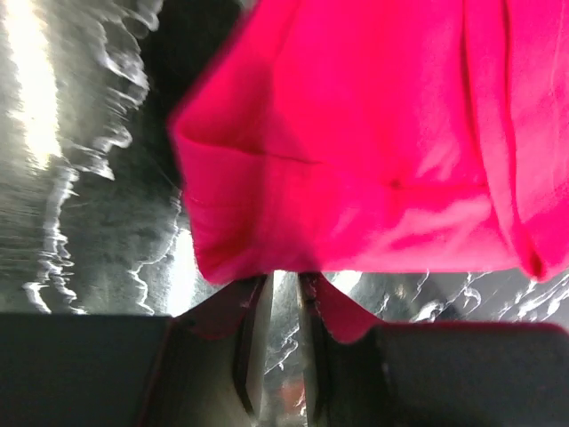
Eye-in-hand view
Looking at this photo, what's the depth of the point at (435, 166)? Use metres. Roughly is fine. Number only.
0.11
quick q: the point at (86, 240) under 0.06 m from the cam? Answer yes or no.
no
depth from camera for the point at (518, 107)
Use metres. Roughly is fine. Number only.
0.11
